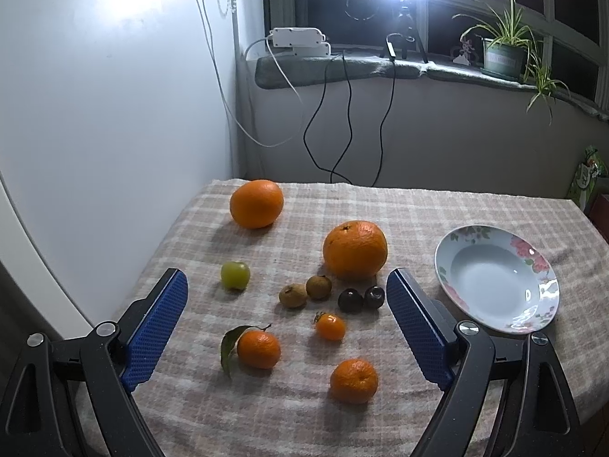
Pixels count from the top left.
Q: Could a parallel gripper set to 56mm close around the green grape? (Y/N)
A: Y
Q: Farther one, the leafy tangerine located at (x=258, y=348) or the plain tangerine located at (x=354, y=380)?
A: the leafy tangerine
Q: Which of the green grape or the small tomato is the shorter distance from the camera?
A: the small tomato
